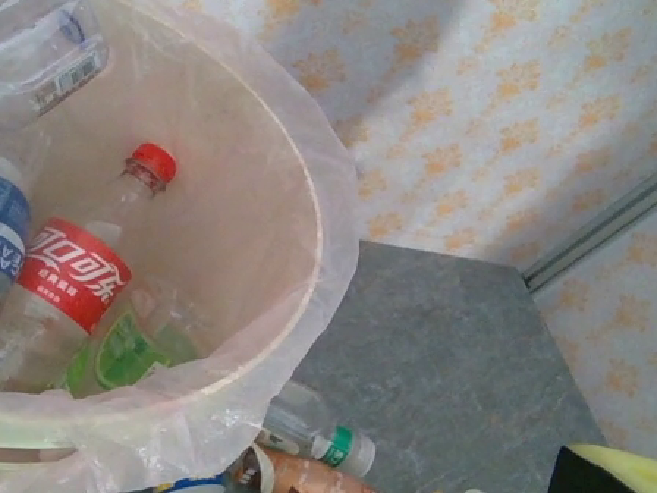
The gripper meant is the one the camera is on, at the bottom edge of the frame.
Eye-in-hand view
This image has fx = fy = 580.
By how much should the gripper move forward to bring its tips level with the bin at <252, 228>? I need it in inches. 9.9in
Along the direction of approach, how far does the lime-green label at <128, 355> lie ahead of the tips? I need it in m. 0.189m
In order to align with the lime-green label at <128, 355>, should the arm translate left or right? left
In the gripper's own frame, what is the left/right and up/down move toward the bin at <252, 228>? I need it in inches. left 0.3in, down 2.4in
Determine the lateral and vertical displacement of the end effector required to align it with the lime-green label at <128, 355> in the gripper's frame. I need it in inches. left 2.9in, down 4.3in
